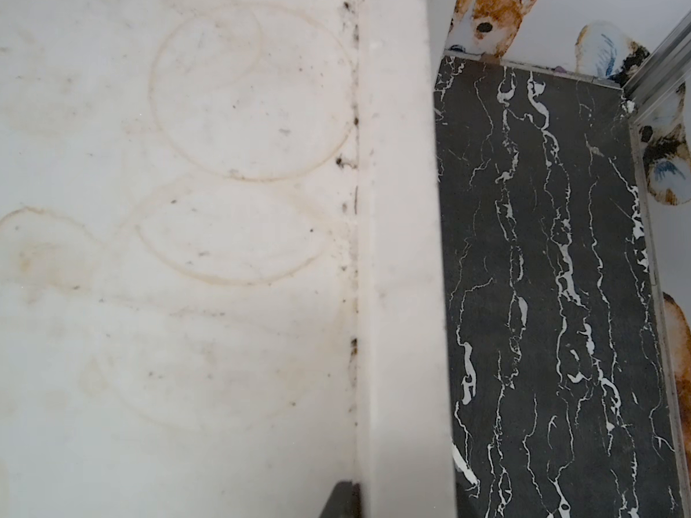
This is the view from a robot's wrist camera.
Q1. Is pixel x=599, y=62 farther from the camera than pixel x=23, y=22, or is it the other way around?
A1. pixel x=599, y=62

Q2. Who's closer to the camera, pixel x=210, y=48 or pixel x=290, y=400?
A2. pixel x=290, y=400

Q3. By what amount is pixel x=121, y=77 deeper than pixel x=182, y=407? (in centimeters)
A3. 2.9 cm

